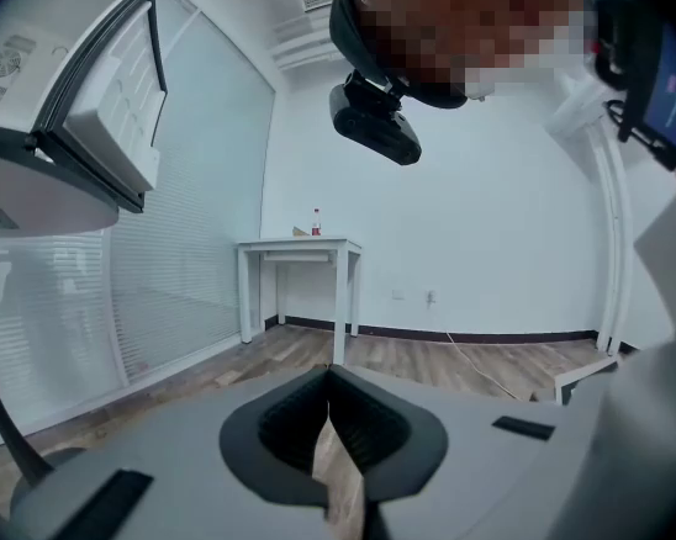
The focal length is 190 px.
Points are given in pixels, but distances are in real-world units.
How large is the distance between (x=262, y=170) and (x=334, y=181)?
63.6 cm

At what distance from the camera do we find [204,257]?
3.116 ft

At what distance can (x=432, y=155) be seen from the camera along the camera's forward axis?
133.0cm

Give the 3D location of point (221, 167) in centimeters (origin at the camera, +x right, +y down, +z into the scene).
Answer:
(-75.9, -69.0, 100.0)

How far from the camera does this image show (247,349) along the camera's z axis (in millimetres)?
1113

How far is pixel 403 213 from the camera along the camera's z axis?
4.640ft

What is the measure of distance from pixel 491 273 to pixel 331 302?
1360 millimetres

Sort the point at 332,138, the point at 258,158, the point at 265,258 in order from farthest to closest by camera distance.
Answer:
the point at 332,138 → the point at 258,158 → the point at 265,258

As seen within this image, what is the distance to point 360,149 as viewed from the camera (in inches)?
56.82

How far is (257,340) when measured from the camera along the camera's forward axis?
1.27 m

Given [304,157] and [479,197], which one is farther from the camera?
[304,157]

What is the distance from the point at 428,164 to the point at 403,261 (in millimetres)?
838

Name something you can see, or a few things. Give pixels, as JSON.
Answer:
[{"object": "white cable", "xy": [476, 369]}]

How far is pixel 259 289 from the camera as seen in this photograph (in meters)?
1.46

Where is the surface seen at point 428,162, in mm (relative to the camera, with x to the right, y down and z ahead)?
(757, -887, 1342)

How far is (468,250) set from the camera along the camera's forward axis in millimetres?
1322

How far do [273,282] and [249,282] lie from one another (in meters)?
0.30

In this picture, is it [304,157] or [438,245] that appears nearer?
[438,245]
